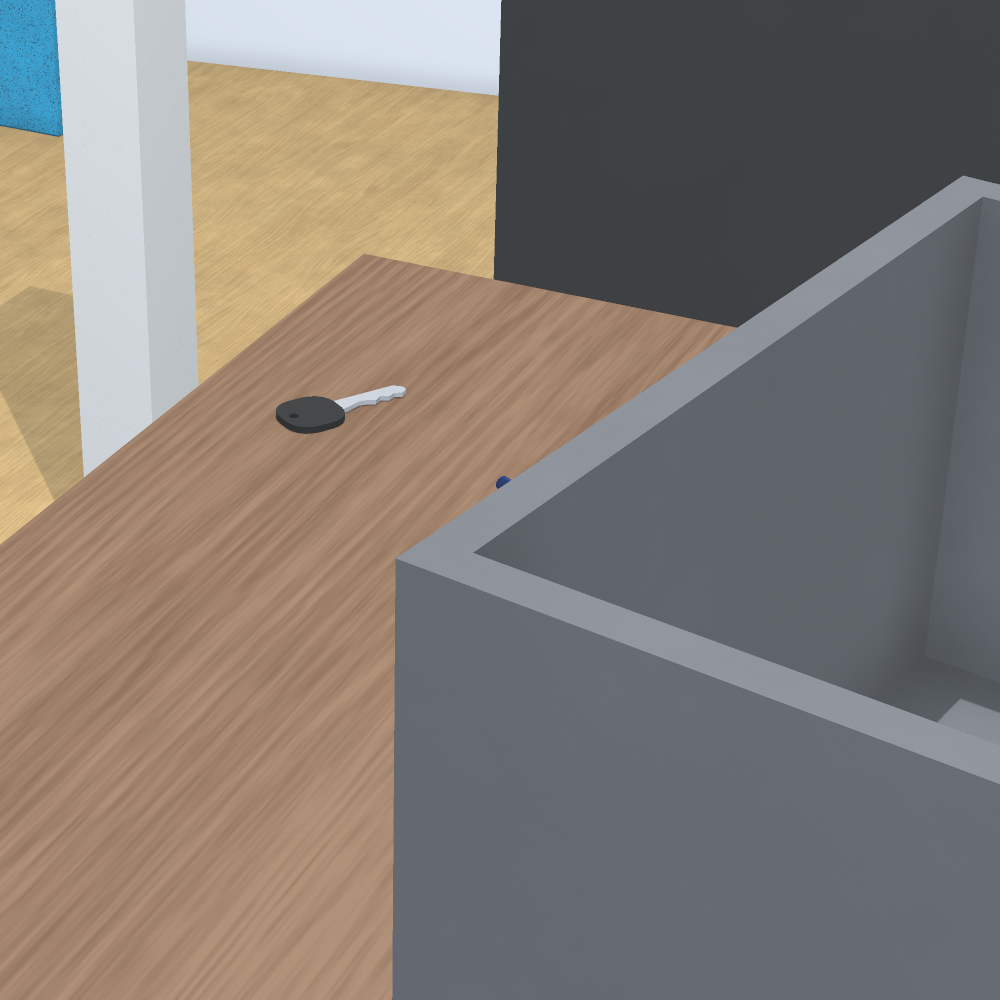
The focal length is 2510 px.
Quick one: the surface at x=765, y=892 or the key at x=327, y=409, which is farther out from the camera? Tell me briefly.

That would be the key at x=327, y=409.

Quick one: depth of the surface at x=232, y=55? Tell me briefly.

Roughly 374.0 cm from the viewpoint.

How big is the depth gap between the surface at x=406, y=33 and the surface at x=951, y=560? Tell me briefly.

I'd say 282.2 cm.

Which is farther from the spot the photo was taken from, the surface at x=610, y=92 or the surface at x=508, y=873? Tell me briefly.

It's the surface at x=610, y=92.

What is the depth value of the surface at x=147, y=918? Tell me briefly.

Depth: 72.2 cm.

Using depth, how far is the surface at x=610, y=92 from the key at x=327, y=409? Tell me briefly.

It comes to 33.8 cm.

